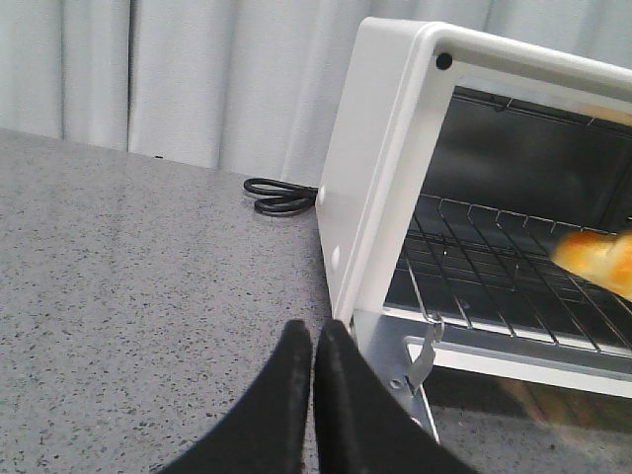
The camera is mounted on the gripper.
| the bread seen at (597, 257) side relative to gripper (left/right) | right |
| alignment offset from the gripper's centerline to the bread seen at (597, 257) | right: 174 millimeters; down: 56 millimeters |
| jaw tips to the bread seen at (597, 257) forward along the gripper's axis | 172 millimeters |
